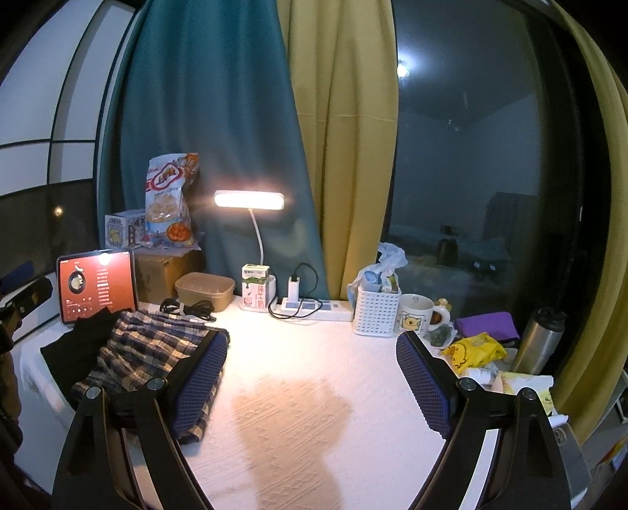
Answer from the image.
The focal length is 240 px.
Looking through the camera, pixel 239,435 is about 28 centimeters away.
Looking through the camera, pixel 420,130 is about 62 centimeters away.
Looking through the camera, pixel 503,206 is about 69 centimeters away.
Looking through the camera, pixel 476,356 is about 38 centimeters away.
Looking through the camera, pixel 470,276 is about 75 centimeters away.
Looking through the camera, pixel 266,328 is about 56 centimeters away.
